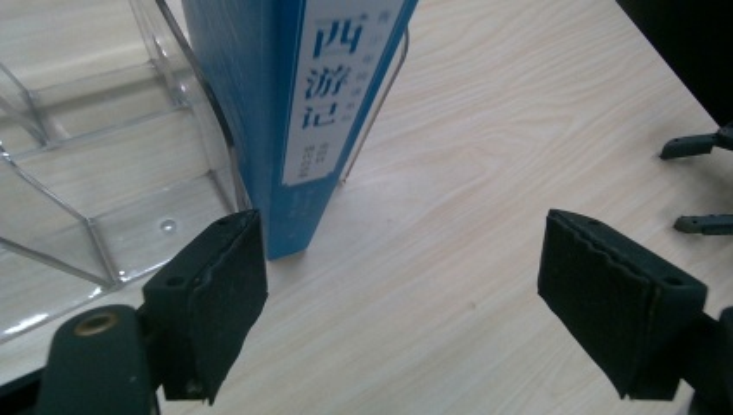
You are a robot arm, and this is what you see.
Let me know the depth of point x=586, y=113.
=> 38.0 cm.
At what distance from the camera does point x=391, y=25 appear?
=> 9.4 cm or so.
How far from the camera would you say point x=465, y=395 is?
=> Point x=465, y=395 sits about 24.9 cm away.
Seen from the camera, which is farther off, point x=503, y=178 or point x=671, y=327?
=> Point x=503, y=178 sits farther back.
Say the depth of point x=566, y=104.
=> Roughly 37.6 cm from the viewpoint.
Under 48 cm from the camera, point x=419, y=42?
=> yep
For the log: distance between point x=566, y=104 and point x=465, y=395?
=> Best guess: 29.4 cm.
